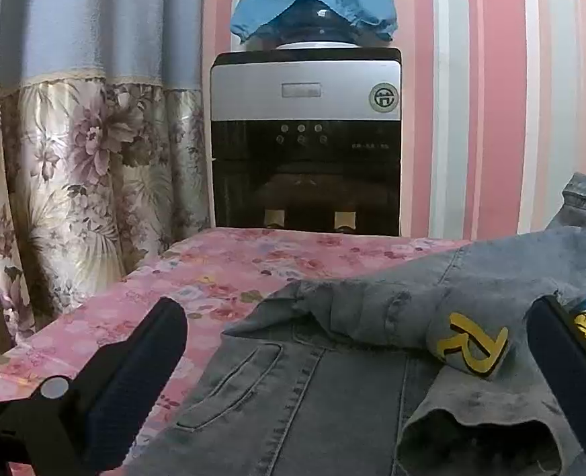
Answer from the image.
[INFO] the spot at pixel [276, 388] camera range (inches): 11
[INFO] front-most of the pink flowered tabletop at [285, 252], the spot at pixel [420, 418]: spot at pixel [420, 418]
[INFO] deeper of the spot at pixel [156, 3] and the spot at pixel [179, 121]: spot at pixel [179, 121]
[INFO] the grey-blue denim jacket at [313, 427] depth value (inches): 9
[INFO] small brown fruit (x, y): not visible
